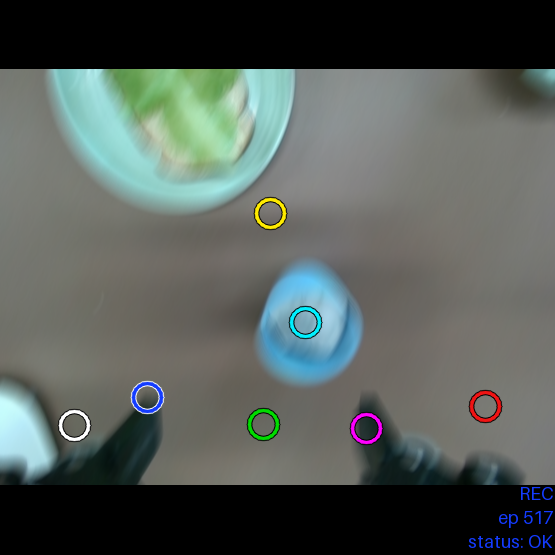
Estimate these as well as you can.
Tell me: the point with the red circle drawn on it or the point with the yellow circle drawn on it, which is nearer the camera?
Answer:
point with the yellow circle drawn on it
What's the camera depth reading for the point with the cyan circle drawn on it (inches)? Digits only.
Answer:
11.7
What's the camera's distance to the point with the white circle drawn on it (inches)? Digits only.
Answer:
16.6
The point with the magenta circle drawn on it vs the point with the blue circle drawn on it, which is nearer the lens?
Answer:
point with the magenta circle drawn on it
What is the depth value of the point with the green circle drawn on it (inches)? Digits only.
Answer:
16.5
